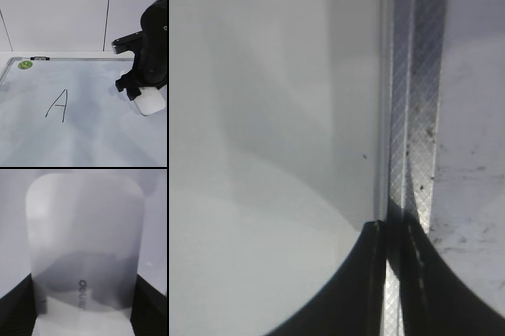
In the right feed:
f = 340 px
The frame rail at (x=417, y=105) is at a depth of 124 millimetres.
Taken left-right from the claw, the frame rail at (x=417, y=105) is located 9 millimetres to the right.
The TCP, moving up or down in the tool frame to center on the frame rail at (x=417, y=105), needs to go 46 millimetres up.
